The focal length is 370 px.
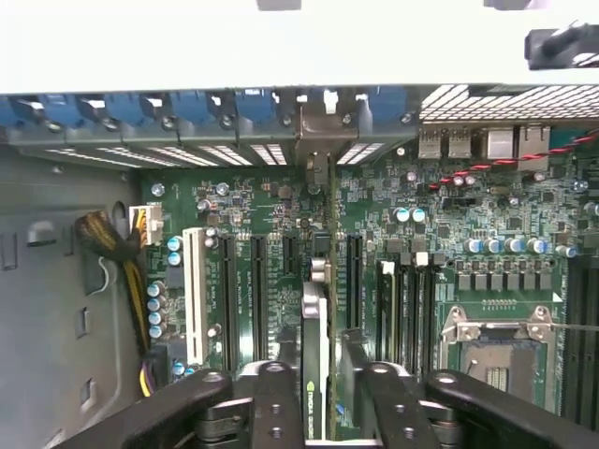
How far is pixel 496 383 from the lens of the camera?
0.24m

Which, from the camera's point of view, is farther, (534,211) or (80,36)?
(534,211)

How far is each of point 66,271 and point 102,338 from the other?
0.05 metres

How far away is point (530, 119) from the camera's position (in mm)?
193

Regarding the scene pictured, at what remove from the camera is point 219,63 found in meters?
0.09

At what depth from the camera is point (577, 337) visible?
0.787 ft

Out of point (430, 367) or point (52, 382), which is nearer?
point (52, 382)

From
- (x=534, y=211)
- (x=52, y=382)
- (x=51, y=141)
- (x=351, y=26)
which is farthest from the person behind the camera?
(x=534, y=211)

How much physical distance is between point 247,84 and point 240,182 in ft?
0.50

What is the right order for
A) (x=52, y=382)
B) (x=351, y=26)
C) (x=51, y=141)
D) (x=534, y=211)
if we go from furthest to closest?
1. (x=534, y=211)
2. (x=52, y=382)
3. (x=51, y=141)
4. (x=351, y=26)

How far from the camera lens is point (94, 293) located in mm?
194

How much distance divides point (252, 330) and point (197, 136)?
0.495 ft

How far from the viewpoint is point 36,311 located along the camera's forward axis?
15.1 cm

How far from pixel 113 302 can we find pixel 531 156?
0.780ft

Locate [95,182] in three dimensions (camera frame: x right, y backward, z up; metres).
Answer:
(-0.108, -0.195, 0.025)

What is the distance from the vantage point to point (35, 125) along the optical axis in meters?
0.12

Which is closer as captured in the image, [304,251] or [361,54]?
[361,54]

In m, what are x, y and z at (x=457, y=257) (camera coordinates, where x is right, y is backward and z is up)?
(0.103, -0.238, -0.019)

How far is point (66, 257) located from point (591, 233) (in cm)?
30.5

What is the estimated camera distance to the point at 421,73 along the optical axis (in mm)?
84

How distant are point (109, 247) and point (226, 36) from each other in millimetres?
126

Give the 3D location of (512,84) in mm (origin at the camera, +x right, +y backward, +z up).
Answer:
(51, -87, 34)

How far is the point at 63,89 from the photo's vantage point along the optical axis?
0.09 metres
